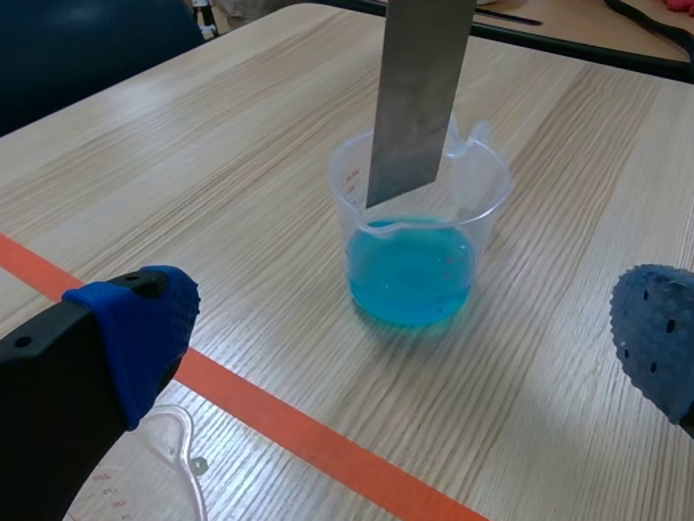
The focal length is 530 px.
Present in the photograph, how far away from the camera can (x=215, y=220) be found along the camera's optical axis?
0.381 meters

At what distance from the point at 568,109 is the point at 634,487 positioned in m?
0.373

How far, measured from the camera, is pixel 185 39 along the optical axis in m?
0.635

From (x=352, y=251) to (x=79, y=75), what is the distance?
0.454m

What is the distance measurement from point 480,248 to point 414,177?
6.2 centimetres

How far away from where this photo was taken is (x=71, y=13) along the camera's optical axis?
0.564m

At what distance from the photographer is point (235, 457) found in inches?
9.72

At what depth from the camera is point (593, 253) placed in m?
0.346

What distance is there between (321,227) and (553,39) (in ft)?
1.431

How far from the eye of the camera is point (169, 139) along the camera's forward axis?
467 mm

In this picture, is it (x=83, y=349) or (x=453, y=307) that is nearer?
(x=83, y=349)

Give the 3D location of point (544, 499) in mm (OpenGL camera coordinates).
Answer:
(88, -107, -229)

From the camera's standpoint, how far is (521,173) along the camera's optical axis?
16.43 inches

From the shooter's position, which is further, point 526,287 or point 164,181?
point 164,181

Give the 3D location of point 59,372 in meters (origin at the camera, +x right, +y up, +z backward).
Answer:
(-0.041, -0.016, -0.076)

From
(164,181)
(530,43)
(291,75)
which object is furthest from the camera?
(530,43)

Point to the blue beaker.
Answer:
(413,263)

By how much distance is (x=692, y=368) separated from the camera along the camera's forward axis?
0.084 m

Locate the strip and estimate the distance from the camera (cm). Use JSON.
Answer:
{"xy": [424, 63], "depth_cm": 24.9}
